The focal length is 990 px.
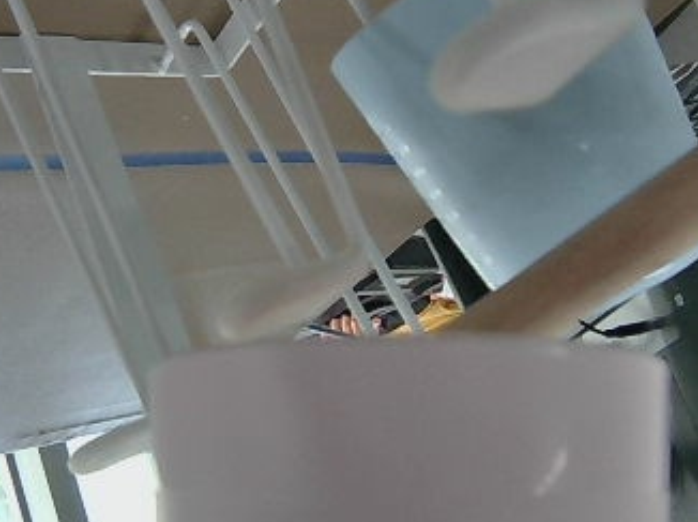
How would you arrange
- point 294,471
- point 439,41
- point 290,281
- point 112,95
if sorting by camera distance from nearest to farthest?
point 294,471
point 290,281
point 439,41
point 112,95

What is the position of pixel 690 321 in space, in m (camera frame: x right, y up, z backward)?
(0.222, -0.040, -0.654)

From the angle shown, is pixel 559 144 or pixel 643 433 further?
pixel 559 144

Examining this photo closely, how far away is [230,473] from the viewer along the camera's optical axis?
0.098 m

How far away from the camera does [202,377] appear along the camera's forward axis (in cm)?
10.2

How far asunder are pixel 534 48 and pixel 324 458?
0.052 metres

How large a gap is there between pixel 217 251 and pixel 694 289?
0.312m

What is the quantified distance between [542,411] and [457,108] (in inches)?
1.64

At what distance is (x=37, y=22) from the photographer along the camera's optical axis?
32.0 cm

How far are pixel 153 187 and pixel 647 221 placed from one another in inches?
12.82

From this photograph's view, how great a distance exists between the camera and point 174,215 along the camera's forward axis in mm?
486

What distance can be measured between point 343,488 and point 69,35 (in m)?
0.275

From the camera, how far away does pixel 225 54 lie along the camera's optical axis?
0.362 metres

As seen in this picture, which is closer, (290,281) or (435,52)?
(290,281)

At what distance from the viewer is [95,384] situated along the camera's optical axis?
0.676 meters

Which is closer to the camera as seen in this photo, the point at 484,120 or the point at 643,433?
the point at 643,433

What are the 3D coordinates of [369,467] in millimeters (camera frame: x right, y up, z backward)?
(2, -19, -92)

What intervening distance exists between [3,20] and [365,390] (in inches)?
10.30

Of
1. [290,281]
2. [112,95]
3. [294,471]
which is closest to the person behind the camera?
[294,471]

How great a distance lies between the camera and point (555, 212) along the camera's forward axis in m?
0.225

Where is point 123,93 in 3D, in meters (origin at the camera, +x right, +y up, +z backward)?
(-0.086, 0.064, -0.375)

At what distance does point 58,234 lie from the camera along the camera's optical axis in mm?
458

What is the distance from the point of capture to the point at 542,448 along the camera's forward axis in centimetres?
9.6
